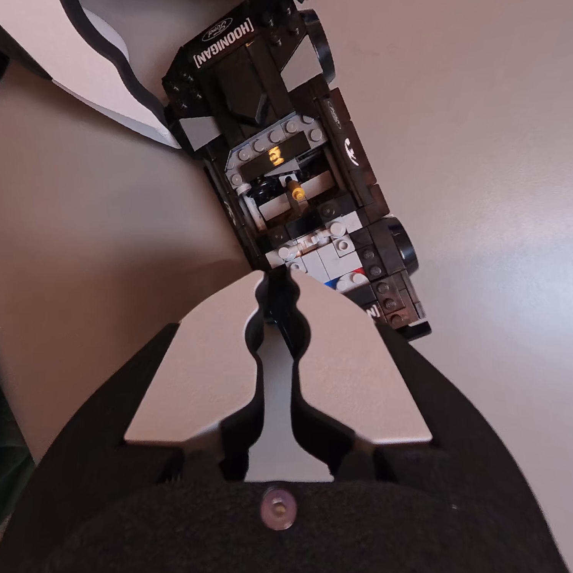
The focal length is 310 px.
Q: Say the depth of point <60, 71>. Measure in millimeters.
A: Its depth is about 121 mm.
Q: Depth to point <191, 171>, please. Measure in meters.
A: Maybe 0.172 m.
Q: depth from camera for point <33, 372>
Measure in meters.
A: Somewhere near 0.217 m.
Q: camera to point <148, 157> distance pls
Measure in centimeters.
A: 17.5 cm or so.
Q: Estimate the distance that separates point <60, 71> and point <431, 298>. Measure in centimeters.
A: Straight line: 19.4 cm.
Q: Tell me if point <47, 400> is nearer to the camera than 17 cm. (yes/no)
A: No
